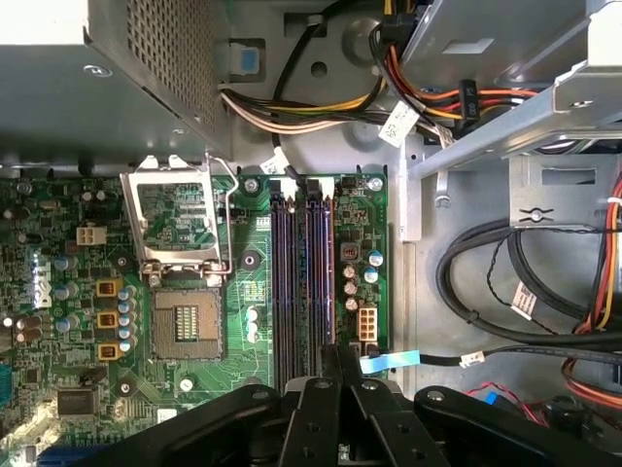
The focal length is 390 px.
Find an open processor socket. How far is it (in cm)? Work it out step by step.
Position in the image: (186, 322)
Opposite edges: (152, 324), (221, 324)
Span in the image = 221 - 152 = 69 px
Actual span: about 4.0 cm
Depth = focal length * actual span / span in the image = 390 * 4.0 / 69 = 22.6 cm
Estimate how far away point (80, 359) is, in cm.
22.5
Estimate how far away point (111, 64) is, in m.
0.092
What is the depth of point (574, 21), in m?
0.146
